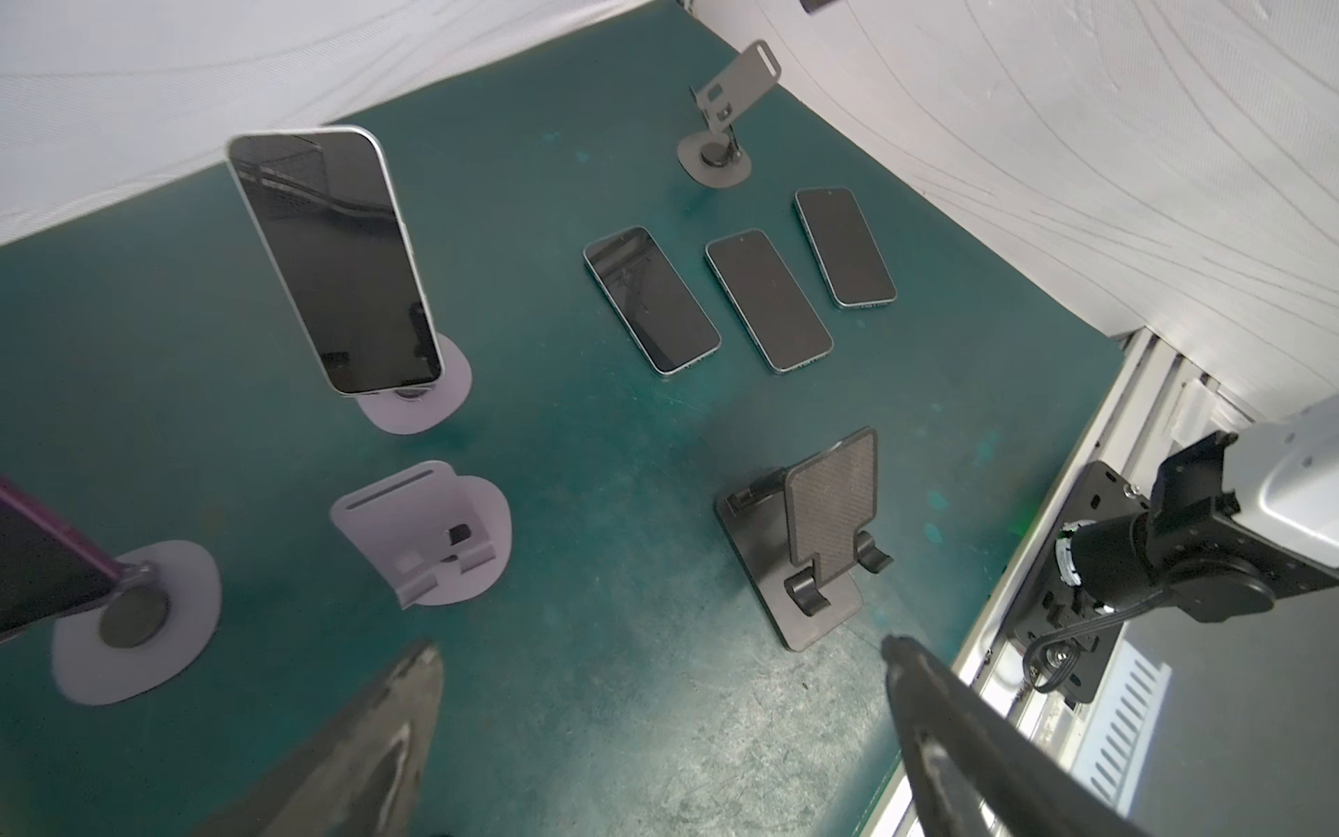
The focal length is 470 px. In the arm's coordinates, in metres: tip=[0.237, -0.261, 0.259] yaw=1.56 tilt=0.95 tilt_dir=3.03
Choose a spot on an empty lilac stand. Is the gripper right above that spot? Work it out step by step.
Empty lilac stand: pixel (428, 533)
Where the gripper would land: (608, 664)
Error right in the picture ≈ -0.105 m
Error up in the picture ≈ 0.060 m
Picture right, in the arm's axes = (cos(yaw), sin(yaw)) = (cos(1.56), sin(1.56)) = (0.011, 1.000)
Picture up, in the arm's axes = (-sin(yaw), cos(yaw)) = (-1.000, 0.011)
Move = error right · picture right + error up · picture up = -0.105 · (0.011, 1.000) + 0.060 · (-1.000, 0.011) = (-0.061, -0.104) m
New position = tip + move = (0.237, -0.261) + (-0.061, -0.104) = (0.176, -0.365) m
Distance to move = √((-0.061)² + (-0.104)²) = 0.121 m
Lined up (within 0.02 m)? 0.121 ≥ 0.02, so no
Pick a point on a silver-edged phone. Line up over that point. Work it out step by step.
Silver-edged phone: pixel (333, 261)
Where the gripper would land: (608, 664)
Error right in the picture ≈ -0.171 m
Error up in the picture ≈ 0.189 m
Picture right, in the arm's axes = (cos(yaw), sin(yaw)) = (cos(1.56), sin(1.56)) = (0.011, 1.000)
Picture up, in the arm's axes = (-sin(yaw), cos(yaw)) = (-1.000, 0.011)
Move = error right · picture right + error up · picture up = -0.171 · (0.011, 1.000) + 0.189 · (-1.000, 0.011) = (-0.191, -0.169) m
New position = tip + move = (0.237, -0.261) + (-0.191, -0.169) = (0.046, -0.430) m
Distance to move = √((-0.191)² + (-0.169)²) = 0.255 m
Lined up before the move (within 0.02 m)? 0.255 ≥ 0.02, so no
